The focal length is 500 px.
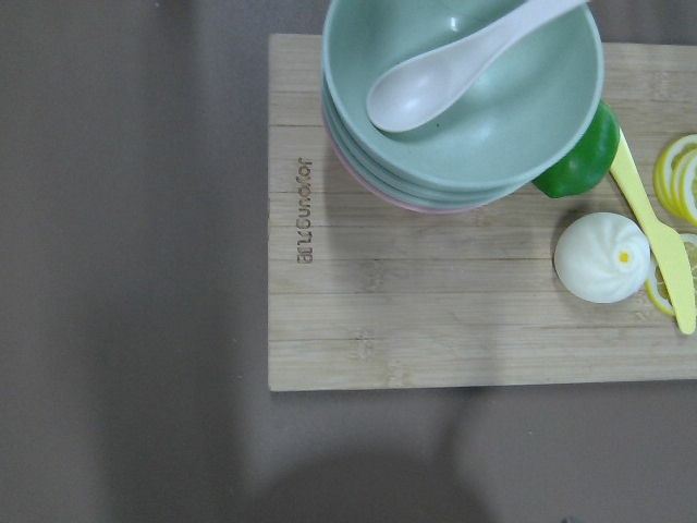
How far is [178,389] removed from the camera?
34.0cm

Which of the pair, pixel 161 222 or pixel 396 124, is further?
pixel 161 222

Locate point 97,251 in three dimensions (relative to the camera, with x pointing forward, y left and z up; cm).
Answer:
(33.9, 17.0, 0.6)

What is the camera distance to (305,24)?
1.153ft

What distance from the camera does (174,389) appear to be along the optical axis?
0.340 meters

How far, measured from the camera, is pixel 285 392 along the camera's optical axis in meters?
0.345

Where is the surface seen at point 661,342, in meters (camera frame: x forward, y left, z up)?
(0.351, -0.218, -0.058)

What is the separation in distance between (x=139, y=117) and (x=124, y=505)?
0.857 feet

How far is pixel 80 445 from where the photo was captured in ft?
1.099

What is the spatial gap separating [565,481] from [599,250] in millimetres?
168

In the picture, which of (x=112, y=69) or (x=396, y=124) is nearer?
(x=396, y=124)

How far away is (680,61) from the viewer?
362mm

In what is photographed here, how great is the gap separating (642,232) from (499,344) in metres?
0.117

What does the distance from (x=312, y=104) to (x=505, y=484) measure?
0.967 feet

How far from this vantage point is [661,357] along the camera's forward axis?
0.351 metres

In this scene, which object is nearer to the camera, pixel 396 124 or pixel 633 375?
pixel 396 124

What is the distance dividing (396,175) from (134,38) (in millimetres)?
228

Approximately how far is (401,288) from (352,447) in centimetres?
11.5

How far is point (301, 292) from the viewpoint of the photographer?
0.332 m

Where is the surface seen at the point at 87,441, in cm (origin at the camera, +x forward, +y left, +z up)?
(33.5, 17.5, -12.1)

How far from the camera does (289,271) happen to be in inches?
13.05
